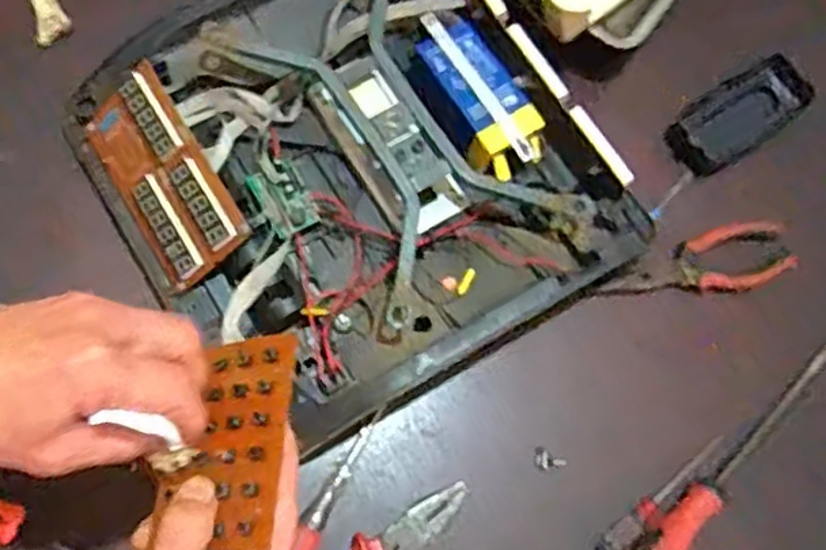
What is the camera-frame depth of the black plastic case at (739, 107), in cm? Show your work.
Opposite edges: (673, 158), (801, 73)
Physical span parallel to the image plane ≈ 12.1 cm
Span in pixels = √((801 − 673)² + (158 − 73)²) = 154 px
Focal length ≈ 810 px
Depth = focal length × physical span ÷ span in pixels = 810 × 12.1 ÷ 154 = 63.6 cm
